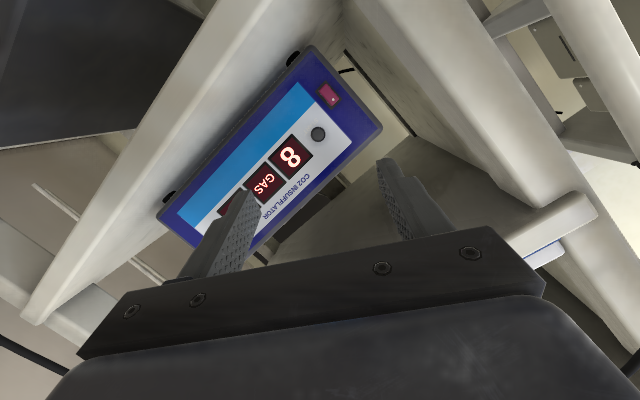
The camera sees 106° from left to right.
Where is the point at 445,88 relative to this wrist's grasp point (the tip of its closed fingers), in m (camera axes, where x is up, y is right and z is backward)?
(0.074, 0.095, -0.021)

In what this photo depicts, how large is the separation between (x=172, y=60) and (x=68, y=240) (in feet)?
1.059

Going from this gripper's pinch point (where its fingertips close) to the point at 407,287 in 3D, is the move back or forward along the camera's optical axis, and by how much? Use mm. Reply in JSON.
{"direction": "back", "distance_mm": 102}

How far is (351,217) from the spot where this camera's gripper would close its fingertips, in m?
0.355

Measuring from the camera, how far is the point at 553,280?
1.378ft

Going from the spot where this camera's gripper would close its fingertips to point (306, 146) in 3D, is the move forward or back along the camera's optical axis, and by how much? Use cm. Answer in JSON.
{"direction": "forward", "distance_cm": 13.2}

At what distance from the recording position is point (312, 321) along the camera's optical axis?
2.12 inches

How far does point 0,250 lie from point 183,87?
385 millimetres

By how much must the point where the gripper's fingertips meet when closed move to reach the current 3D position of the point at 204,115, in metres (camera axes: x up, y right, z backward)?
(0.068, -0.101, -0.062)

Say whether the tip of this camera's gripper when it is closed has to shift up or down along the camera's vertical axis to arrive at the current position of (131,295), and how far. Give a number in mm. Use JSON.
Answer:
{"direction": "down", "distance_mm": 37}

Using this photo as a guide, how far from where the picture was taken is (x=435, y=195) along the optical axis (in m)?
0.330

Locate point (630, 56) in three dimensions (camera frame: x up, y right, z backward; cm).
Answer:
(7.0, 15.2, -11.9)

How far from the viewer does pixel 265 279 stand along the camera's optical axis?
67 mm

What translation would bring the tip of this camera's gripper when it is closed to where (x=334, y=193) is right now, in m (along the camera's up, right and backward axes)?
(0.012, 0.046, -0.562)

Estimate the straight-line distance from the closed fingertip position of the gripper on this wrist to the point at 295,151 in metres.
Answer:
0.144

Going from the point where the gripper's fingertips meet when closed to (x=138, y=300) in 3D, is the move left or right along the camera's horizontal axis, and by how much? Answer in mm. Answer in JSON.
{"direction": "left", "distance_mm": 51}

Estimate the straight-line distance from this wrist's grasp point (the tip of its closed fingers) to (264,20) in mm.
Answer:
126

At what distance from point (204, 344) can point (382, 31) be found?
0.237 meters

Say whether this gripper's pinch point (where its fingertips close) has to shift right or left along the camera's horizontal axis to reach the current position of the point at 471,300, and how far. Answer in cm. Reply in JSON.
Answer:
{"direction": "right", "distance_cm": 3.4}

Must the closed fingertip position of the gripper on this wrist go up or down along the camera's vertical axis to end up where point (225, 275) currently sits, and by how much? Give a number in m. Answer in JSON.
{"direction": "down", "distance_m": 0.030}
